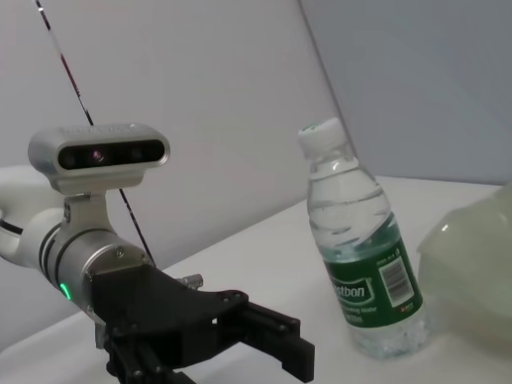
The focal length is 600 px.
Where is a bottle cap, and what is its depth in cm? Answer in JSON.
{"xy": [324, 137], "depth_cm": 41.9}
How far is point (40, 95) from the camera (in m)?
0.827
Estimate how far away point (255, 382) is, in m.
0.485
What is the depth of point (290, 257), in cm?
72.3
